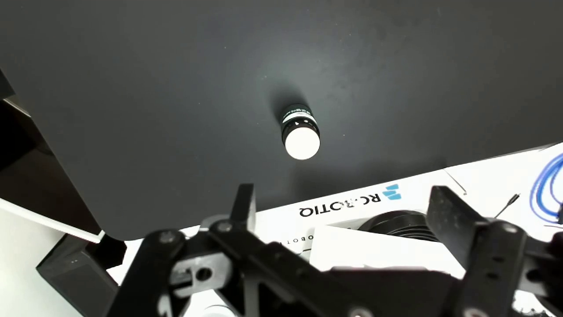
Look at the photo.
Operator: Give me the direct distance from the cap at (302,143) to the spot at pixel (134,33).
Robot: 32.8 cm.
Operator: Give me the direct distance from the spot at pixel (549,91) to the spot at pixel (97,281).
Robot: 137.7 cm.
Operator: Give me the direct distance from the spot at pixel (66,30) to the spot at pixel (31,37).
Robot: 6.0 cm.
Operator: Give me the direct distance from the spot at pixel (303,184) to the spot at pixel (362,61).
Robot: 26.6 cm.
